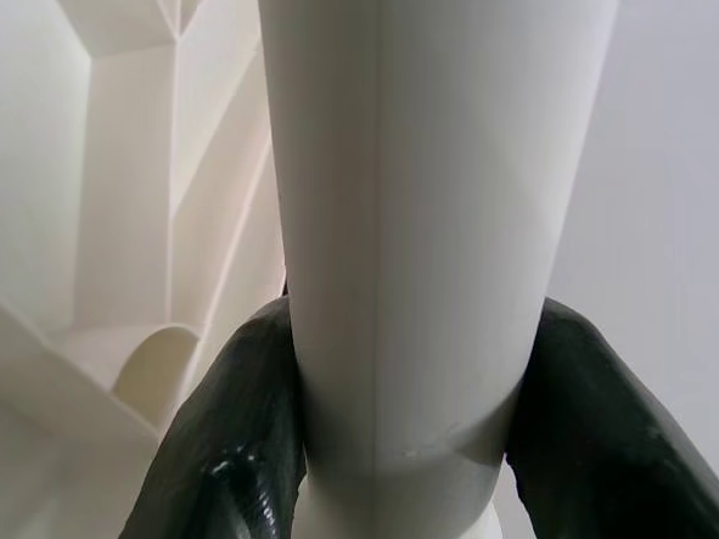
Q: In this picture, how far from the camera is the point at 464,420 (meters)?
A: Roughly 0.065m.
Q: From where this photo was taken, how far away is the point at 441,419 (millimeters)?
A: Roughly 63mm.
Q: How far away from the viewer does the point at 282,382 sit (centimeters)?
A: Roughly 6.4cm.
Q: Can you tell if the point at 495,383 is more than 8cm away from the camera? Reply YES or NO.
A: NO.
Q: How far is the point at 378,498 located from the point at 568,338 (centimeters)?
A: Roughly 3.6cm.
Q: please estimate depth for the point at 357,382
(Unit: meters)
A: Roughly 0.062m.
